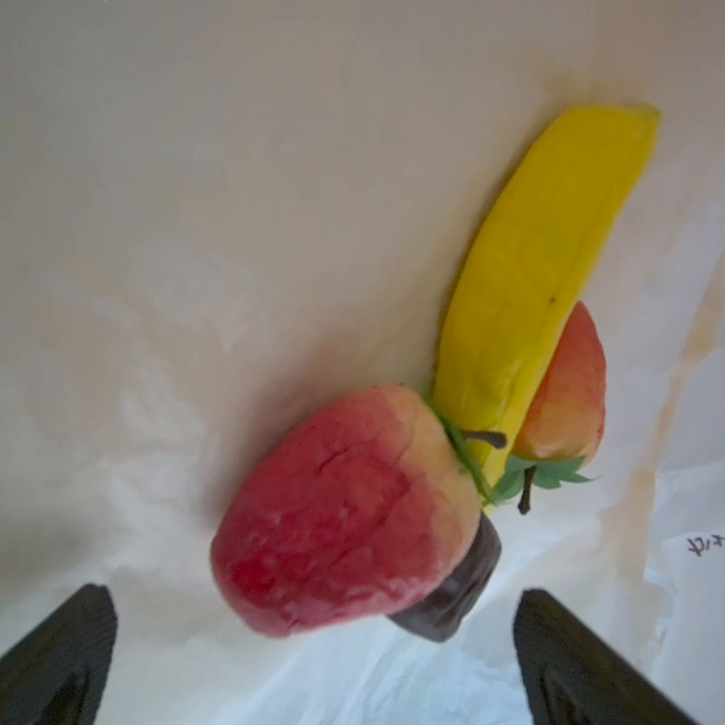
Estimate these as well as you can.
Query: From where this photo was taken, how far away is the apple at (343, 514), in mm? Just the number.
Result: 96
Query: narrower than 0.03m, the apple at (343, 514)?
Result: No.
